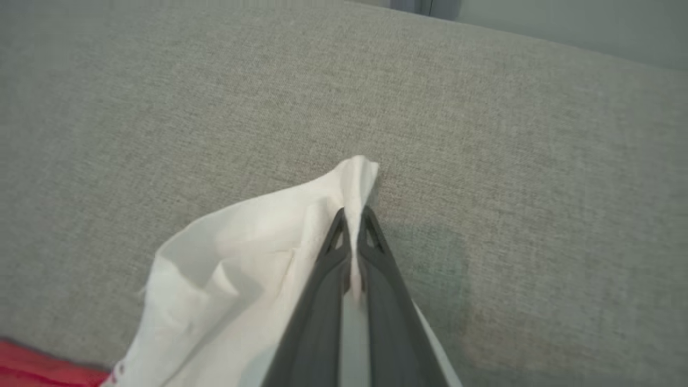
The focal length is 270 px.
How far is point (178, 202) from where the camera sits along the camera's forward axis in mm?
127

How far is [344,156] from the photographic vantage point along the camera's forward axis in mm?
130

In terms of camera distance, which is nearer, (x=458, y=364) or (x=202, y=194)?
(x=458, y=364)

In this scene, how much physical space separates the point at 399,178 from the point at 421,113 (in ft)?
0.127

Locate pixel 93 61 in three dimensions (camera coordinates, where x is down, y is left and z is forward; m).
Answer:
(-0.085, 0.160, 0.162)

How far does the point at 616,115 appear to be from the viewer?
0.131m

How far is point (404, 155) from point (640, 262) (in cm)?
11.2

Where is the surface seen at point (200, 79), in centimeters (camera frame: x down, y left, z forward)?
(-6.6, 8.3, 15.1)

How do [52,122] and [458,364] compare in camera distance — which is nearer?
[458,364]

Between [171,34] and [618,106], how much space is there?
10.40 inches

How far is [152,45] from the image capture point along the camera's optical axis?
0.163 m

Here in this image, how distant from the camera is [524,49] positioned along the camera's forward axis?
14.9cm

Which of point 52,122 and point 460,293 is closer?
point 460,293

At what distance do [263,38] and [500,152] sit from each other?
0.151 m

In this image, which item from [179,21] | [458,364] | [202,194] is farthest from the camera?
[179,21]

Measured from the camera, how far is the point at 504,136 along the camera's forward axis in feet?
0.426

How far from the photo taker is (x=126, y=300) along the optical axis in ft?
0.380

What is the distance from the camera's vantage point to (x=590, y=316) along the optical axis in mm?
104

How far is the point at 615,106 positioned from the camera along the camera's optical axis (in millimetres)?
133

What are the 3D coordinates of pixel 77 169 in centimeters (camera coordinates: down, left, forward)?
(-1.3, 14.2, 13.6)

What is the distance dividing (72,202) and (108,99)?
0.063 meters

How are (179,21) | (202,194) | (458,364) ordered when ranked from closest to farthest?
1. (458,364)
2. (202,194)
3. (179,21)

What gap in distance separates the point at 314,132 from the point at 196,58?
9.2 cm
